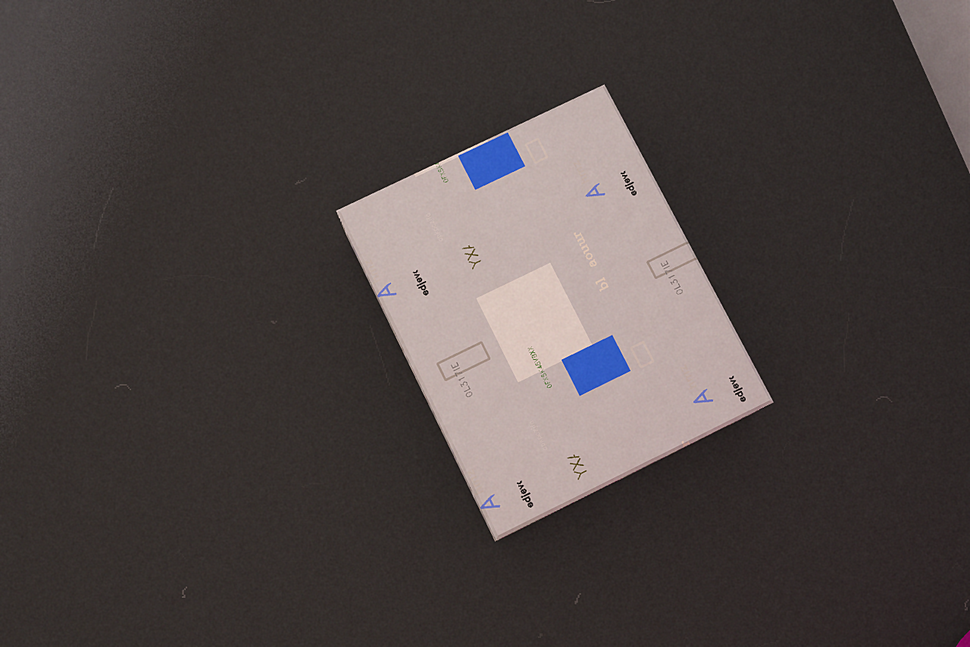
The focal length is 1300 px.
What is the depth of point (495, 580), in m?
0.320
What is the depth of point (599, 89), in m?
0.313
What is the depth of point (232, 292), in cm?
33.2
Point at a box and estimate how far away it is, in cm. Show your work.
Position in the image: (552, 311)
Opposite edges: (473, 146), (634, 471)
Size in pixels = √((634 − 473)² + (471 − 146)²) = 363 px
Actual size ≈ 8.5 cm
Depth = focal length × actual size / size in pixels = 1300 × 8.5 / 363 = 30.4 cm
